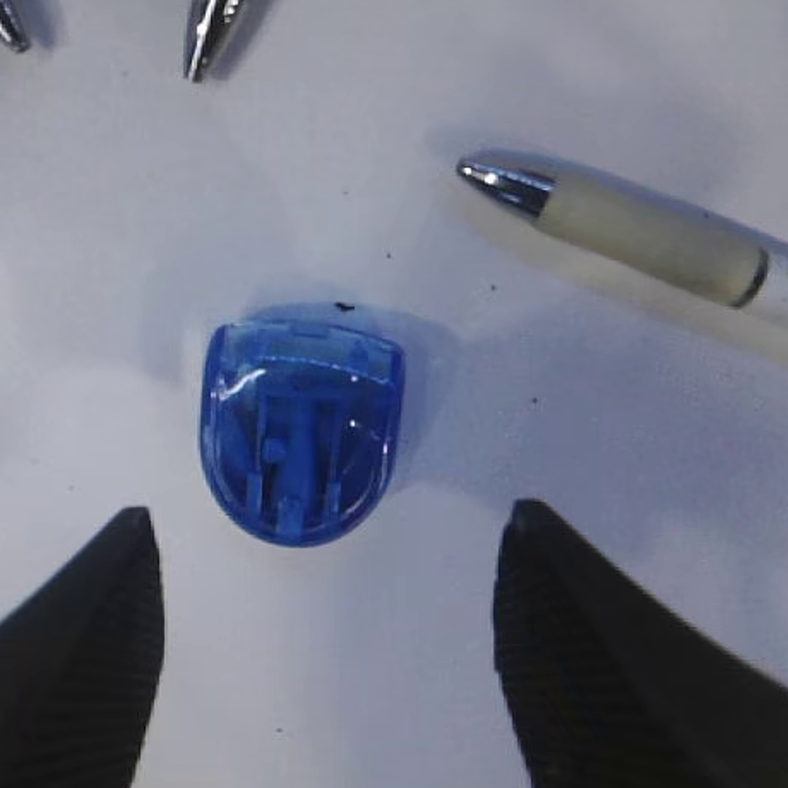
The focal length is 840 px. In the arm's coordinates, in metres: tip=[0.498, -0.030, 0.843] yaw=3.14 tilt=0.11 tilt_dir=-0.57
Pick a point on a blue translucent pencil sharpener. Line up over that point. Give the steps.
Blue translucent pencil sharpener: at (302, 399)
Spot straight below the gripper: (335, 426)
Offset right in the image ≈ -0.006 m
Offset up in the image ≈ 0.005 m
Image right, in the arm's axes = (cos(yaw), sin(yaw)) = (cos(3.14), sin(3.14)) = (-1.000, 0.002)
Image up, in the arm's axes = (-sin(yaw), cos(yaw)) = (-0.002, -1.000)
Move = offset right × image right + offset up × image up = -0.006 × (-1.000, 0.002) + 0.005 × (-0.002, -1.000) = (0.006, -0.005) m
Target = tip + move = (0.498, -0.030) + (0.006, -0.005) = (0.504, -0.035) m
Length of the move = √(0.006² + (-0.005)²) = 0.008 m
Lined up to begin with (within 0.02 m)? 0.008 < 0.02, so yes
